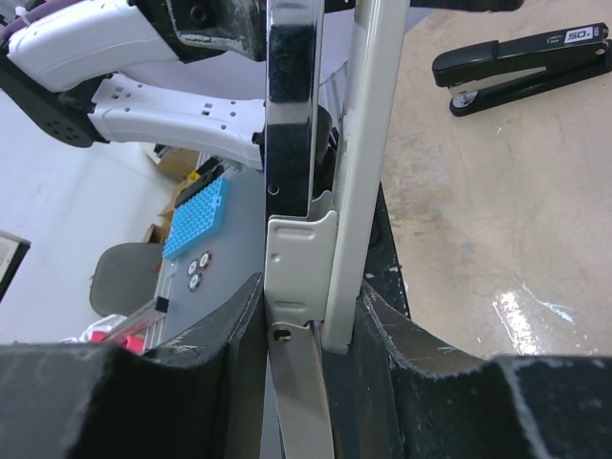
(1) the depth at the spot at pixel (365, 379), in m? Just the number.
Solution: 0.102
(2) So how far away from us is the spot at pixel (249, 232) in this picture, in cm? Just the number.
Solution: 64.7
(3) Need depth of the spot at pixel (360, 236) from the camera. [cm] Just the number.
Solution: 11.2
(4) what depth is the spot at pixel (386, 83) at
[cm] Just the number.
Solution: 9.5
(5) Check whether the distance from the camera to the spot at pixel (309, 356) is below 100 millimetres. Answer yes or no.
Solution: no
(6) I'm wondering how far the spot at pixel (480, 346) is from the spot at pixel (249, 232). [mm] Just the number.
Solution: 433
